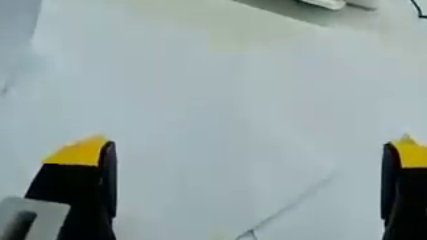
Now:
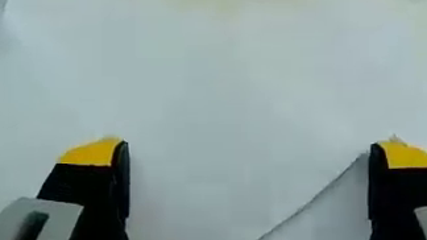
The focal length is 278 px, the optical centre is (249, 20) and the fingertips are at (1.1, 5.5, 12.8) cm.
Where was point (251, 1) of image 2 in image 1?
[251, 37]
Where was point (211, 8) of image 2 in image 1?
[217, 41]
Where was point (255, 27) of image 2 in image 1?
[255, 61]
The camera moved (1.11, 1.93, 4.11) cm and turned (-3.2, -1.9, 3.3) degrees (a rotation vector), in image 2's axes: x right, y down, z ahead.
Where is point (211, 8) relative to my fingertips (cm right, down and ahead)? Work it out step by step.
Same point in image 1: (217, 41)
Lens distortion: small
Corrected for the turn = (217, 41) rotated by (3.2, 1.9, -3.3) degrees = (227, 27)
Parallax in y = 27 - 8 = 19 px
Pixels from centre = 27 - 20 = 7 px
Depth = (focal length * move down - pixels from centre * move ahead) / parallax = (278 * 1.93 - 7 * 4.11) / 19 = (536.54 - 28.77) / 19 = 507.77 / 19 = 26.7 cm
Right of the camera = (x - centre x) * depth / focal length = (211 - 249) * 26.7 / 278 = -3.6 cm
Down from the camera = (y - centre y) * depth / focal length = (8 - 20) * 26.7 / 278 = -1.2 cm
Offset = (right, down, depth) - fingertips = (-3.6, -1.2, 26.7) - (1.1, 5.5, 12.8) = (-4.7, -6.7, 13.9) cm
Between the fingers? no
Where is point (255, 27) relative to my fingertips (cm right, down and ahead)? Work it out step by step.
Same point in image 1: (255, 61)
Lens distortion: small
Corrected for the turn = (255, 61) rotated by (3.2, 1.9, -3.3) degrees = (266, 45)
Parallax in y = 45 - 27 = 18 px
Pixels from centre = 45 - 20 = 25 px
Depth = (focal length * move down - pixels from centre * move ahead) / parallax = (278 * 1.93 - 25 * 4.11) / 18 = (536.54 - 102.75) / 18 = 433.79 / 18 = 24.1 cm
Right of the camera = (x - centre x) * depth / focal length = (255 - 249) * 24.1 / 278 = 0.5 cm
Down from the camera = (y - centre y) * depth / focal length = (27 - 20) * 24.1 / 278 = 0.6 cm
Offset = (right, down, depth) - fingertips = (0.5, 0.6, 24.1) - (1.1, 5.5, 12.8) = (-0.6, -4.9, 11.3) cm
Between the fingers? no
